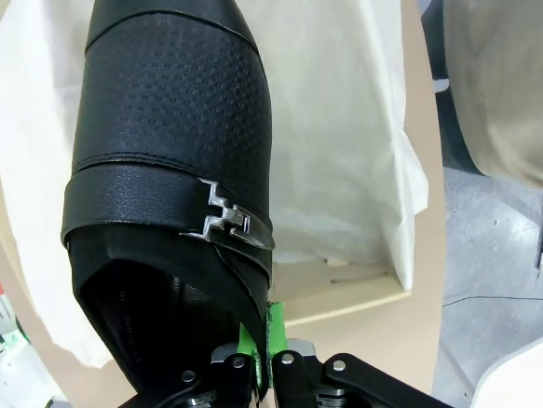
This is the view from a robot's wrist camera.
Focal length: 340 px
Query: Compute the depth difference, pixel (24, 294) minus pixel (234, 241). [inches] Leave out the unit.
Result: 10.5
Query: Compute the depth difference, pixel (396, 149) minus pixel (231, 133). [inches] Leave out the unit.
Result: 3.3
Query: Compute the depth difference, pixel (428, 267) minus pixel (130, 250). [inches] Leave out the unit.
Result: 10.7
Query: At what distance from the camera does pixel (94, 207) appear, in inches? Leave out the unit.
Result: 3.7
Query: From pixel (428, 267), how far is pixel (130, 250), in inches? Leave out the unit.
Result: 14.1
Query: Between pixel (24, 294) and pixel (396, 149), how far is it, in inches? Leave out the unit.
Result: 19.3
